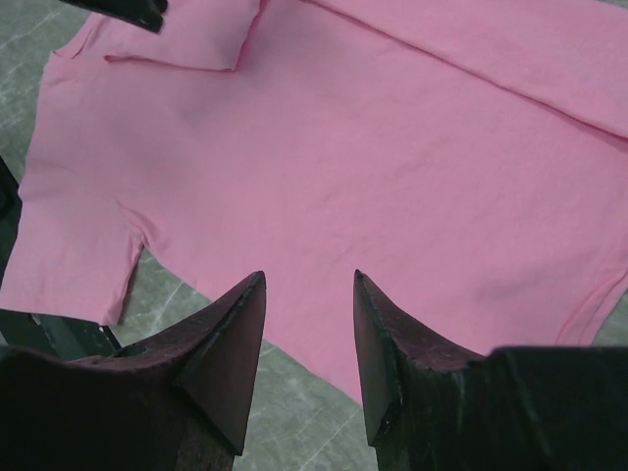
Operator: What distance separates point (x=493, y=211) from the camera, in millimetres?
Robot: Somewhere near 311 mm.
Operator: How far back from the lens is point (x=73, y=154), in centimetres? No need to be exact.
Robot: I'd estimate 46 cm.
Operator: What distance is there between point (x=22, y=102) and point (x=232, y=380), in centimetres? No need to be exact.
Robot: My estimate is 58 cm.
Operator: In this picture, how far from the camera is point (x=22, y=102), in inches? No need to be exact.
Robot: Point (x=22, y=102) sits about 19 in away.
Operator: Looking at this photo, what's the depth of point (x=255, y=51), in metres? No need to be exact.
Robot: Looks like 0.39 m.
